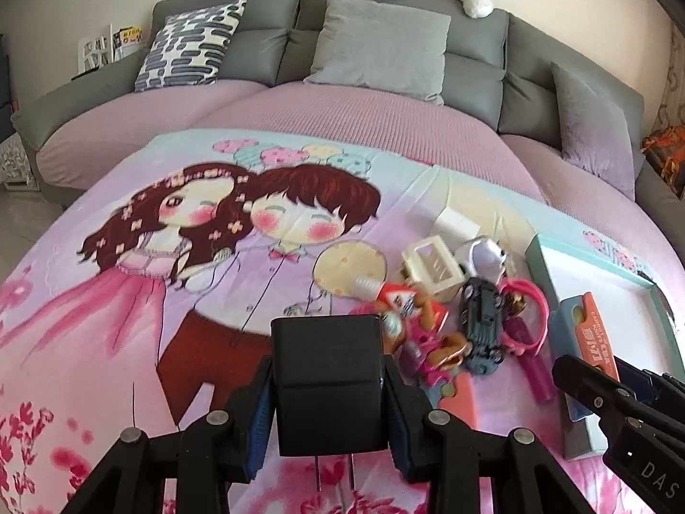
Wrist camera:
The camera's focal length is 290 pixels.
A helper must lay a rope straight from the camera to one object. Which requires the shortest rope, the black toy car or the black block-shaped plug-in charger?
the black block-shaped plug-in charger
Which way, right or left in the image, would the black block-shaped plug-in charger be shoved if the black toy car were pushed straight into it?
left
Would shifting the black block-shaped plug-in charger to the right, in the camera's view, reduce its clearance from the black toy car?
yes
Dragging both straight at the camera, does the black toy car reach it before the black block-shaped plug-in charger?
no
